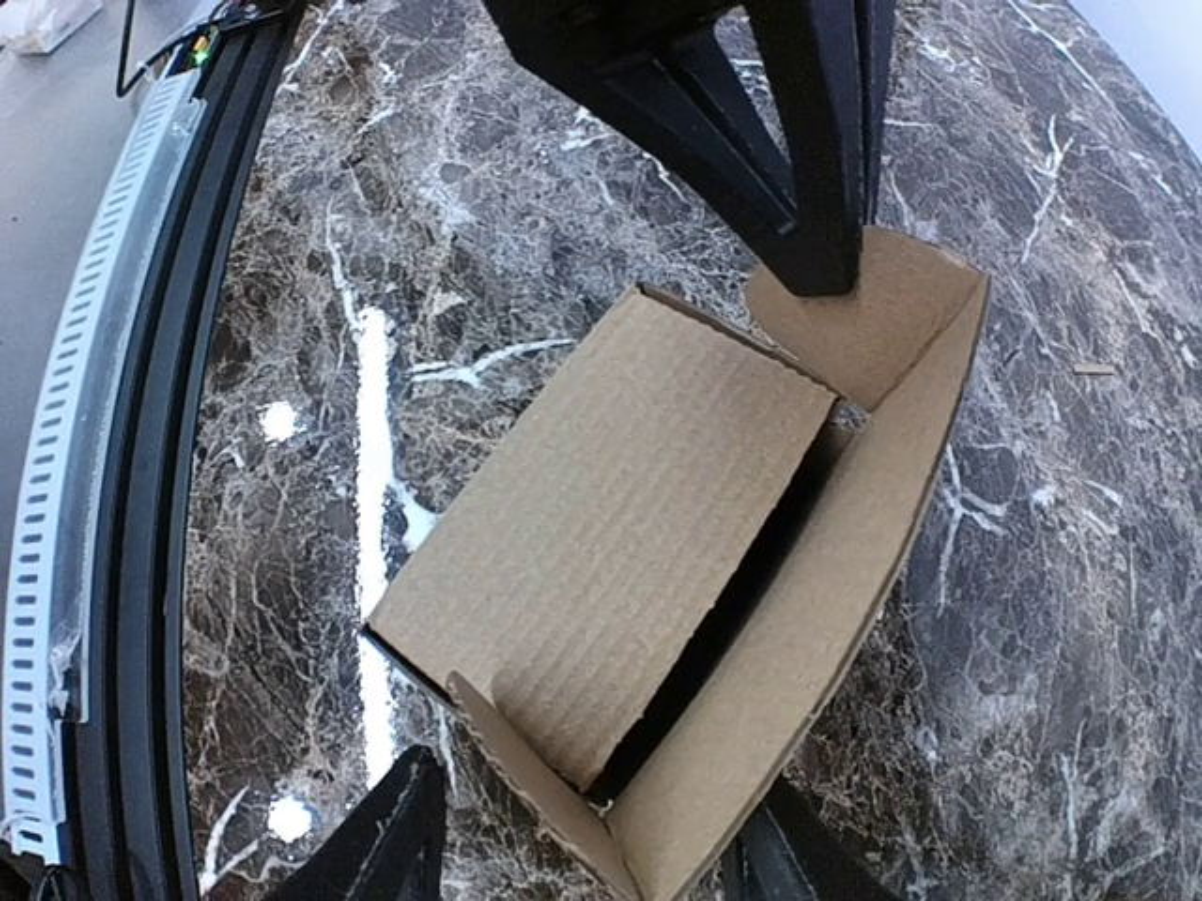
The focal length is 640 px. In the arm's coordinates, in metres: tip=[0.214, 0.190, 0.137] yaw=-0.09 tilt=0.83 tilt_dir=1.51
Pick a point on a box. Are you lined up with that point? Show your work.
Box: pixel (652, 582)
Spot straight below the gripper: (589, 765)
Offset right in the picture ≈ 0.012 m
Offset up in the picture ≈ 0.036 m
Picture right, in the arm's axes = (cos(yaw), sin(yaw)) = (cos(-0.09), sin(-0.09)) = (0.996, -0.090)
Picture up, in the arm's axes = (-sin(yaw), cos(yaw)) = (0.090, 0.996)
Move = offset right · picture right + offset up · picture up = 0.012 · (0.996, -0.090) + 0.036 · (0.090, 0.996) = (0.015, 0.035) m
Target = tip + move = (0.214, 0.190) + (0.015, 0.035) = (0.229, 0.225) m
Length of the move = √(0.015² + 0.035²) = 0.038 m
Lined up (within 0.02 m)? 0.038 ≥ 0.02, so no
